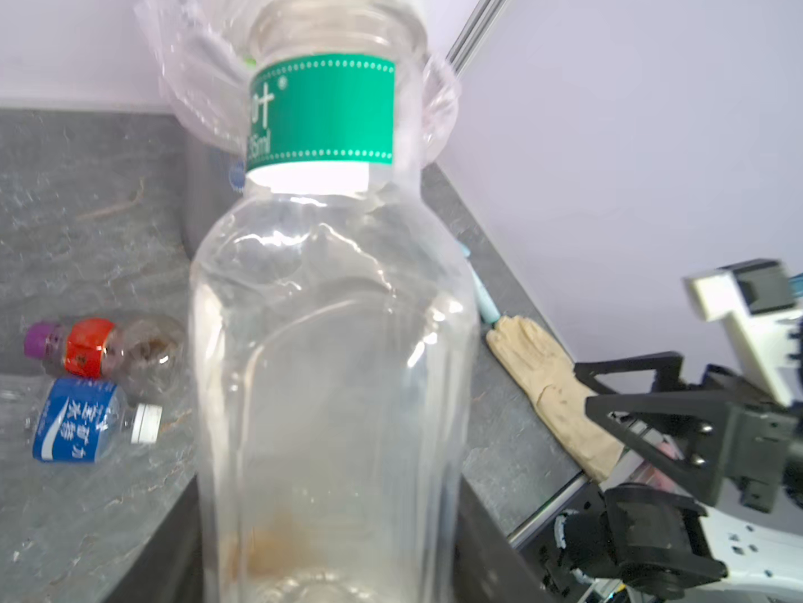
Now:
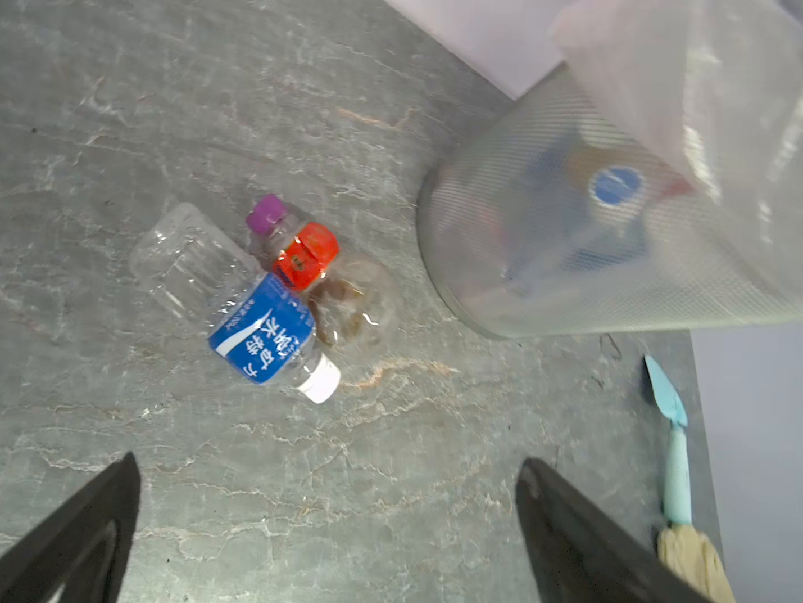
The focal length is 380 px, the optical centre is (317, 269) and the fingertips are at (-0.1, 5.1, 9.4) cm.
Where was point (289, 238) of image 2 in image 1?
[64, 345]
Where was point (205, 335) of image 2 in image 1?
[29, 455]
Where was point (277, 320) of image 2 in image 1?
[77, 401]
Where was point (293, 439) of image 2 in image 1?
[160, 481]
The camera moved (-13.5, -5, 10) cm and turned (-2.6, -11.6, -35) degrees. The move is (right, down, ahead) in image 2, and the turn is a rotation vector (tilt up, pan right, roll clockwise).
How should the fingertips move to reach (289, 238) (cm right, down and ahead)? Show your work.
In image 1: (64, 345)
Lens distortion: small
Corrected for the turn = (64, 345) rotated by (2.6, 11.6, 35) degrees = (166, 201)
Shift in x = 166 - 289 = -123 px
Pixels from centre = 166 - 317 = -151 px
Depth = (focal length · move right - pixels from centre · move ahead) / shift = (380 · (-13.5) - (-151) · 10) / (-123) = (-5130 - (-1510)) / (-123) = -3620 / (-123) = 29.4 cm
Right of the camera = (x - centre x) · depth / focal length = (289 - 317) · 29.4 / 380 = -2.2 cm
Down from the camera = (y - centre y) · depth / focal length = (238 - 269) · 29.4 / 380 = -2.4 cm
From the fingertips = (right, down, depth) - fingertips = (-2.2, -2.4, 29.4) - (-0.1, 5.1, 9.4) = (-2.1, -7.5, 20.0) cm
Is that point where the fingertips would close? no
